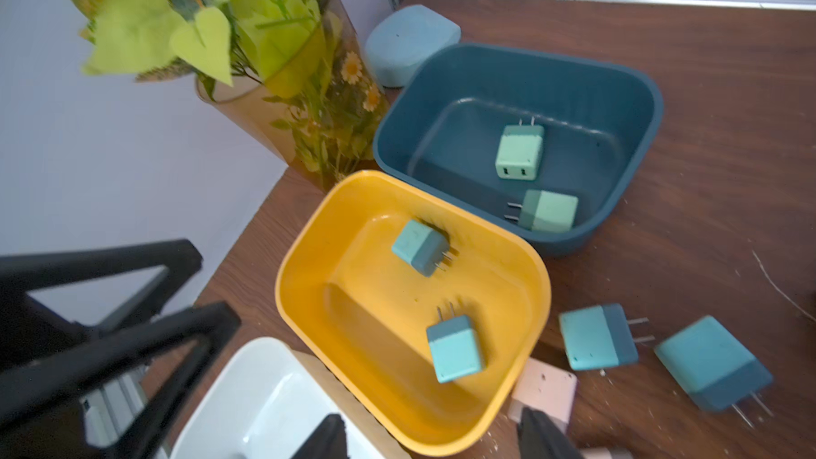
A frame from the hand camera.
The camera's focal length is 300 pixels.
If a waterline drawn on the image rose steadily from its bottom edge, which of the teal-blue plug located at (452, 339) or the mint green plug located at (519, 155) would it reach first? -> the teal-blue plug
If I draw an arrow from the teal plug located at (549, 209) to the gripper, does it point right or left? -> left
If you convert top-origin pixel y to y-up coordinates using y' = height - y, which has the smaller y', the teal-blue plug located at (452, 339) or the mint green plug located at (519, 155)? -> the teal-blue plug
